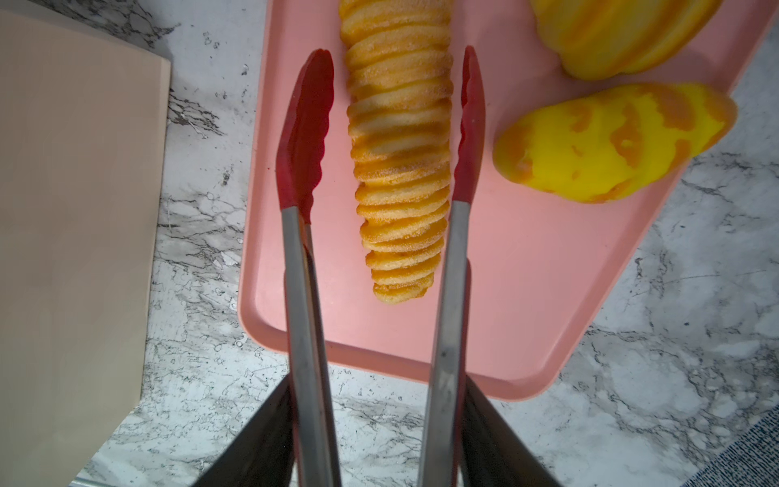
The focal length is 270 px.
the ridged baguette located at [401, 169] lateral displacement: 0.5 inches to the right
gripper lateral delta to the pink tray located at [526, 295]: 4.8 inches to the right
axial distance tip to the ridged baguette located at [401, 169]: 3.0 inches
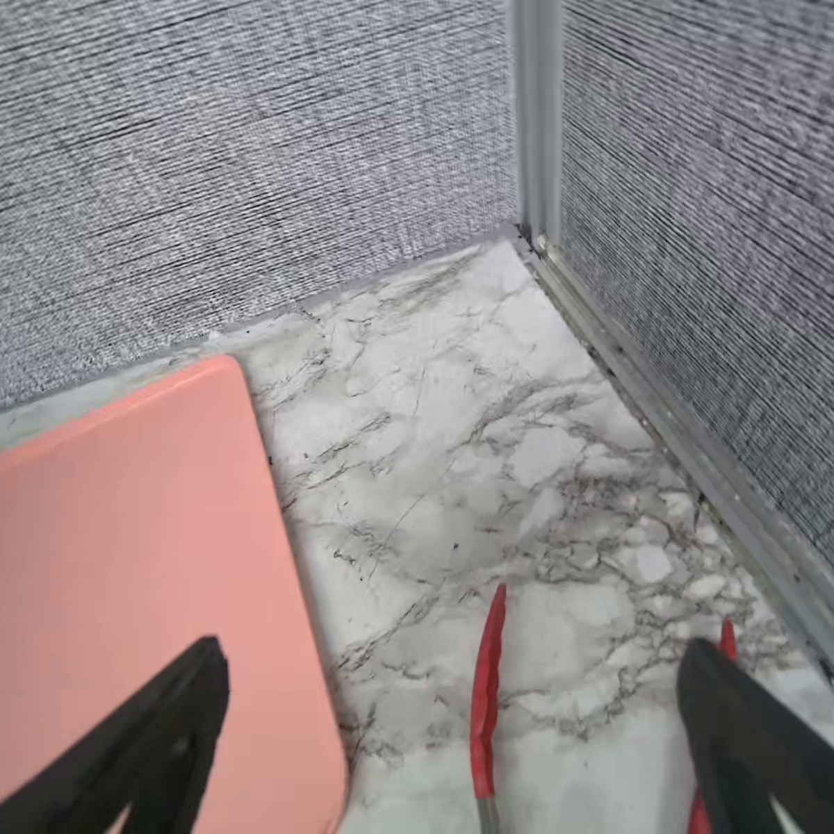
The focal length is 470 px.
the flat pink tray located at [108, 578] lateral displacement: 9.7 inches to the left
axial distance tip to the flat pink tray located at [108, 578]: 7.4 inches
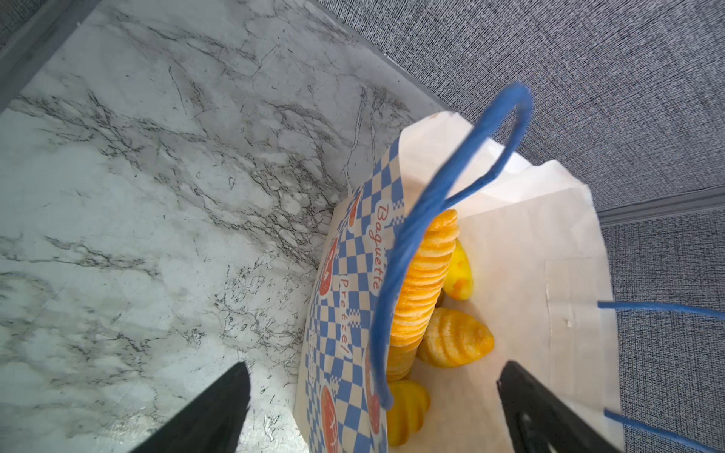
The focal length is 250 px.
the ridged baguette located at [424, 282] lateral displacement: 2.1 inches to the right
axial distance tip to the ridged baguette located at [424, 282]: 5.4 inches
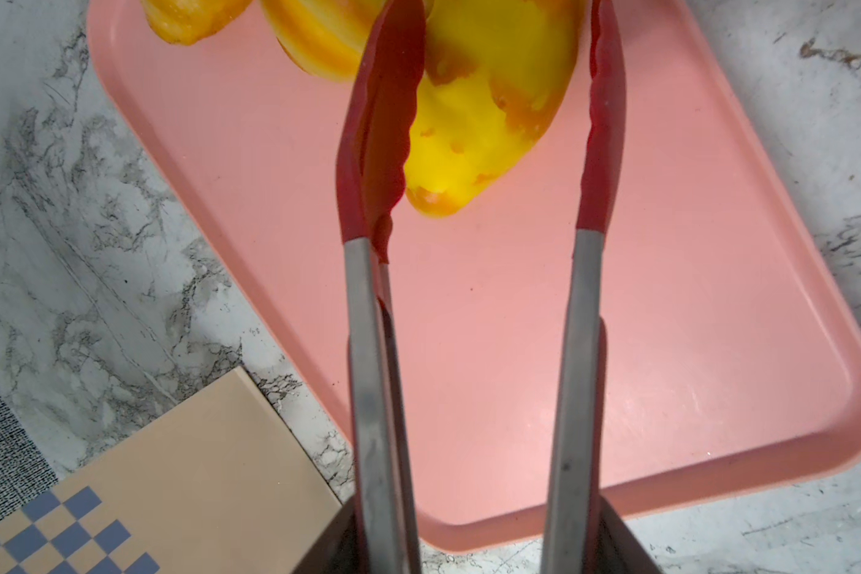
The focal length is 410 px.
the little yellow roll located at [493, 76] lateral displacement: 0.3 inches to the right
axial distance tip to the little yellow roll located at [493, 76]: 3.4 inches
